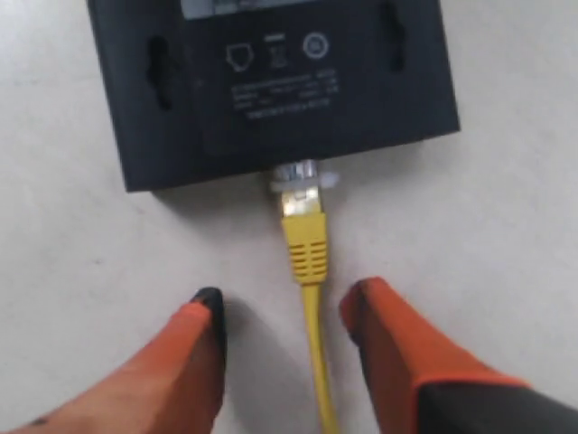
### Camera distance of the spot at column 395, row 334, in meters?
~0.088 m

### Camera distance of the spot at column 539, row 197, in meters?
~0.140 m

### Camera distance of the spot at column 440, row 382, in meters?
~0.071 m

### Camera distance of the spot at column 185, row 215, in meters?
~0.130 m

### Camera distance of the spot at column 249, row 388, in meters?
~0.133 m

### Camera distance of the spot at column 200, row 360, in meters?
~0.091 m

